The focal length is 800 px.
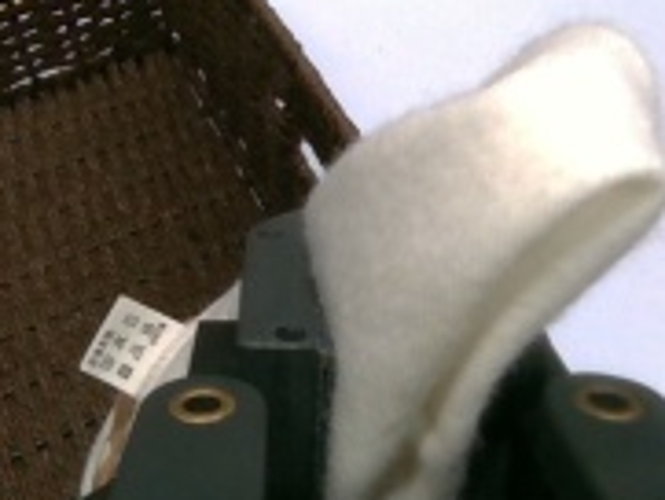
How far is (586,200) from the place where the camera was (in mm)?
73

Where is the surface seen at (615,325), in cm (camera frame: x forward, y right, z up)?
(37.0, 12.6, -3.4)

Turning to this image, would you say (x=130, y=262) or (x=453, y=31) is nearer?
(x=130, y=262)

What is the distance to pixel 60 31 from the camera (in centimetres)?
38.7

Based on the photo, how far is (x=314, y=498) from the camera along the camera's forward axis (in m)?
0.085

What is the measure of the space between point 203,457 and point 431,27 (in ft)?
1.395

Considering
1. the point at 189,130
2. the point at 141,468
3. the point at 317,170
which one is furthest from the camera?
the point at 189,130

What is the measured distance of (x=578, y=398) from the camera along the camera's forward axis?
0.251 ft

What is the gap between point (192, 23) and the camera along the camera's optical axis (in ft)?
1.227

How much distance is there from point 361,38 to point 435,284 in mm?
394

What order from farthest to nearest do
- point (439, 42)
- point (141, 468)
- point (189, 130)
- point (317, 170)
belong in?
point (439, 42), point (189, 130), point (317, 170), point (141, 468)

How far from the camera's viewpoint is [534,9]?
1.553 ft

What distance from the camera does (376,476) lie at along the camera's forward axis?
0.084m

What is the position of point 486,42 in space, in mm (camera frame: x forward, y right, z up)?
(457, 86, 118)

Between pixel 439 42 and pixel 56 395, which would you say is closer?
pixel 56 395

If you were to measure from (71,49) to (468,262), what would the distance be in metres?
0.367

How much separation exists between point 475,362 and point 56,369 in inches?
11.16

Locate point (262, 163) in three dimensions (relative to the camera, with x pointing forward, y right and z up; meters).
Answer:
(0.356, -0.032, 0.039)

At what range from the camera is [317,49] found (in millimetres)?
445

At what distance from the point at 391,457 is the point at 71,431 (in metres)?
0.264

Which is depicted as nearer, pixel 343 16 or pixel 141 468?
pixel 141 468

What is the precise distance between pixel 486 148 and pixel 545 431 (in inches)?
1.05

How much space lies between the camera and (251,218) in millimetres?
376
